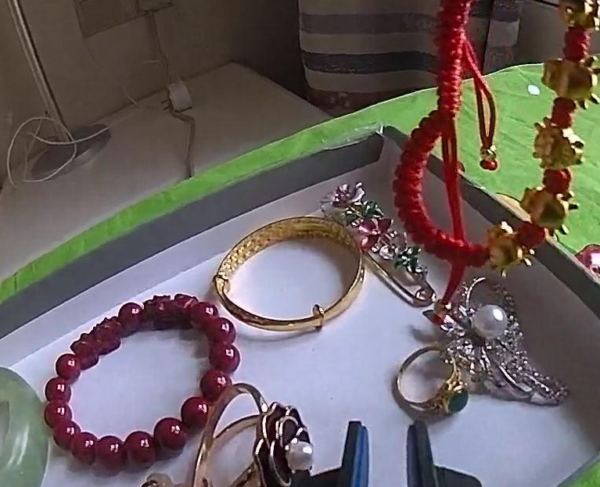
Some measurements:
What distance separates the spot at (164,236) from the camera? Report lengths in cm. 21.1 centimetres.
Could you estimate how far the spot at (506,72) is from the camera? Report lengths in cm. 32.9 centimetres.
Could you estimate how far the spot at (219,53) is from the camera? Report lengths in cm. 91.5 centimetres.
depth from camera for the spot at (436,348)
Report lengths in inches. 6.4 inches.
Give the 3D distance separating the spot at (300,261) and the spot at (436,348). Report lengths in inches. 2.8 inches.
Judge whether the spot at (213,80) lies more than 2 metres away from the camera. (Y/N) N.
